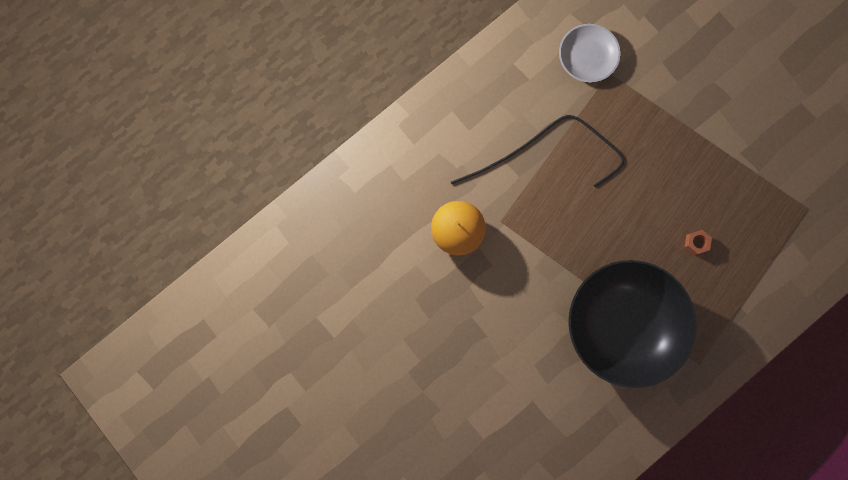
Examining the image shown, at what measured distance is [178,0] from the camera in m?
2.114

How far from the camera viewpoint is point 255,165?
204.3cm

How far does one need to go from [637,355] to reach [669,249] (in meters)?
0.167

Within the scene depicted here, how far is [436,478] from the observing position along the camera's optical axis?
3.324 ft

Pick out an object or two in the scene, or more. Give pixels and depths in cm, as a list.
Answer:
- nut (705,242): 103.2 cm

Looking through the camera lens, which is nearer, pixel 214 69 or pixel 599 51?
pixel 599 51

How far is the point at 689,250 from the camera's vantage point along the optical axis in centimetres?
103.9

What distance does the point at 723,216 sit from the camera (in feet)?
3.433

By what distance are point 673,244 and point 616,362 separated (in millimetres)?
199

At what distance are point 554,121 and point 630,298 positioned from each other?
0.958ft

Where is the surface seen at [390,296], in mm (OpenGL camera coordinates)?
(-51, -85, -1048)

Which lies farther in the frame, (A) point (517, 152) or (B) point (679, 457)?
(B) point (679, 457)

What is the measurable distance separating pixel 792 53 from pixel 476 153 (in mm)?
515

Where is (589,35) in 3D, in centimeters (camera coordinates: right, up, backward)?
(25.8, 31.9, -108.1)

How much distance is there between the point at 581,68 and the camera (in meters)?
1.077

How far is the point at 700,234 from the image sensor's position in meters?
1.027

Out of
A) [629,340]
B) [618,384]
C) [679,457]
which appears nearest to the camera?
[618,384]

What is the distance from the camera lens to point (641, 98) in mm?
1073
